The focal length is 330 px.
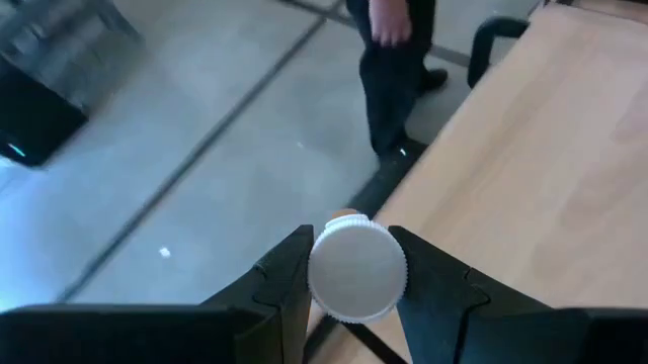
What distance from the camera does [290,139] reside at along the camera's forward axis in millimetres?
1645

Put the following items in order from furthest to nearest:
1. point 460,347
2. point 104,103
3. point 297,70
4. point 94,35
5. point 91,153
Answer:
1. point 94,35
2. point 104,103
3. point 91,153
4. point 297,70
5. point 460,347

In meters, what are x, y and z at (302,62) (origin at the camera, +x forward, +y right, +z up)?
(1.870, -0.138, 0.701)

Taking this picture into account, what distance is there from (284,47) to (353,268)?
2.089 meters

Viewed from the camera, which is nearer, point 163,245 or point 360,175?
point 360,175

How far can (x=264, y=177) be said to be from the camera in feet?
5.205

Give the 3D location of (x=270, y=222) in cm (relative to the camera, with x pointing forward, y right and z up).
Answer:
(146.7, -24.8, -17.1)

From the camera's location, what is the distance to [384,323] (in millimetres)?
271

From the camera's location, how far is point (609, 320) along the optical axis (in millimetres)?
35

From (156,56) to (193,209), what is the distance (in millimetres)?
1350

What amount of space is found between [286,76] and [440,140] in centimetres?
166.6

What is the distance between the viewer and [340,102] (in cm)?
165.9

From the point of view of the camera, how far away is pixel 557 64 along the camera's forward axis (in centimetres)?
32.6

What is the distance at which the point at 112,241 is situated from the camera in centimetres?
166.7

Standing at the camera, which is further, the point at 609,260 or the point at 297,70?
the point at 297,70

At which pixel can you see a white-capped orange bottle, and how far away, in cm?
[356, 272], 8.3 cm

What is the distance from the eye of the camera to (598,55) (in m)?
0.316

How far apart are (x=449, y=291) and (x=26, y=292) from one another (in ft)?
7.578
